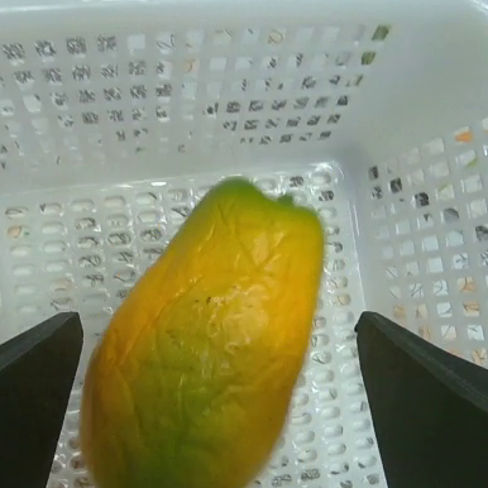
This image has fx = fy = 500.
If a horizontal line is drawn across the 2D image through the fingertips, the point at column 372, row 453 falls below it.
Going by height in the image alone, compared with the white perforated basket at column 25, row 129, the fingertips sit lower.
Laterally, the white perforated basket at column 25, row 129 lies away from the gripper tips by 8 cm to the left.
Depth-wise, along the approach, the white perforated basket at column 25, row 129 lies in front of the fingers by 9 cm.
